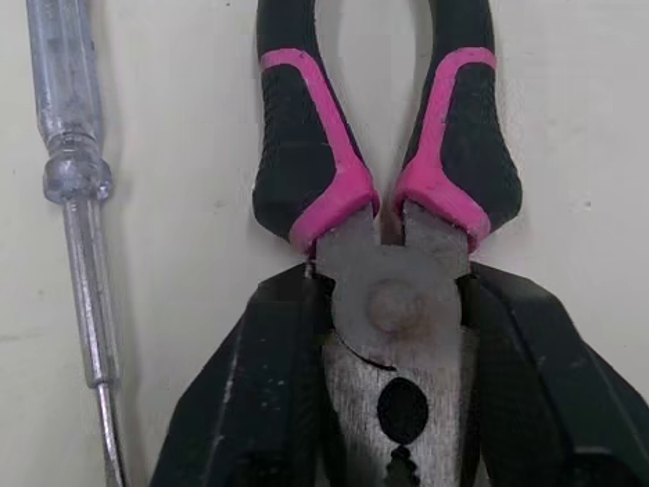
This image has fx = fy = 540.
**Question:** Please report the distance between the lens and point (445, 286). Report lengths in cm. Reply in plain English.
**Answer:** The depth is 8 centimeters.

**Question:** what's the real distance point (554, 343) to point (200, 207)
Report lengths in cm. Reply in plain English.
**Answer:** Roughly 7 centimeters.

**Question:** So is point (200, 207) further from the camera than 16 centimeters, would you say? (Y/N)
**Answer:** N

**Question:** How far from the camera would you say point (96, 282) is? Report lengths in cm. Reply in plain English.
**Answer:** Estimated at 10 centimeters.

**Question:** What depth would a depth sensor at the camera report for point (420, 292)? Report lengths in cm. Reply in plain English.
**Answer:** Roughly 8 centimeters.

